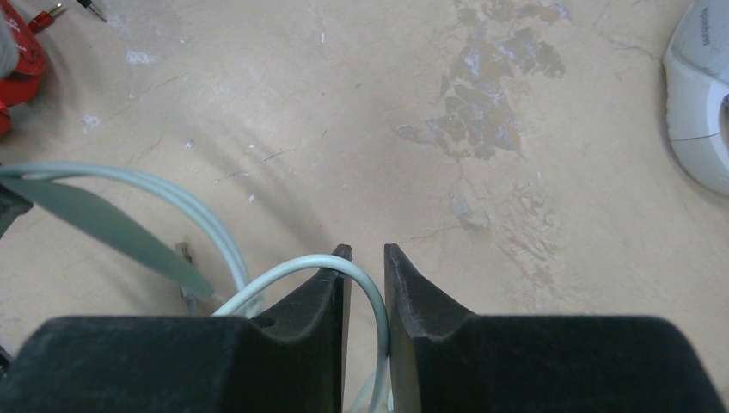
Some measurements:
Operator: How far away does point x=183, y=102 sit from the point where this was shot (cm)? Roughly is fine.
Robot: Looks like 32 cm.
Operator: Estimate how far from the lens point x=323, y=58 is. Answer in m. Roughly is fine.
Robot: 0.33 m.
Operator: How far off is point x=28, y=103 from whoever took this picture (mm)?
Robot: Estimated at 314 mm.
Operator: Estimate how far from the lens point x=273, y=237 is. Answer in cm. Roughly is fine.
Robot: It's about 33 cm away.
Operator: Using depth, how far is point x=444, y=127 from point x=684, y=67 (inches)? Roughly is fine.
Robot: 8 in or so.
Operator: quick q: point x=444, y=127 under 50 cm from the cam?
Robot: Yes.
